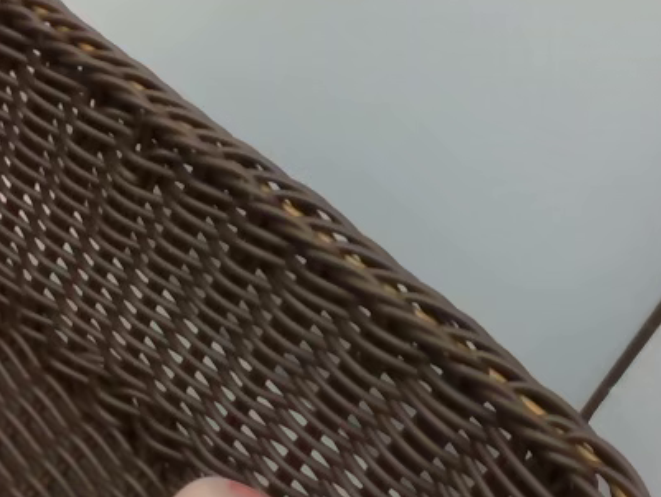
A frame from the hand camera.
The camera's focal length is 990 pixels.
Tell me the distance from the viewpoint to the point at [521, 326]. It's roughly 28.3 centimeters from the lens.
depth check: the point at [89, 260] vs the point at [285, 236], which is farther The point at [89, 260], it's more distant.
Need to know the nearer one: the point at [277, 177] or the point at [145, 37]. The point at [277, 177], by the look of it.
So how far away from us is the point at [289, 298] in this picture? Roughly 26.9 centimeters from the viewpoint.
